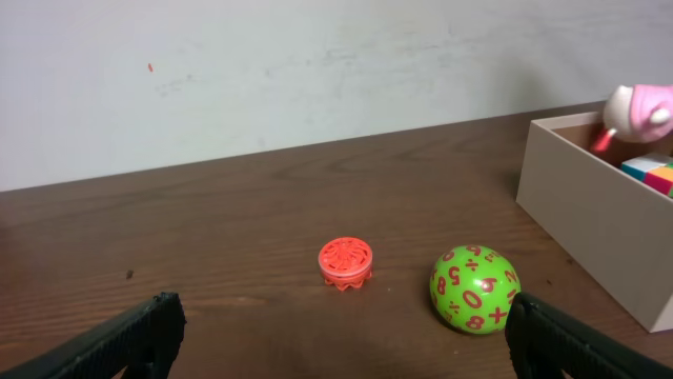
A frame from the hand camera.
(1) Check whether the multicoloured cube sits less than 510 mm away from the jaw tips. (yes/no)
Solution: yes
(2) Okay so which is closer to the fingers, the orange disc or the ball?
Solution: Comparing the orange disc with the ball, the fingertips are nearer to the ball.
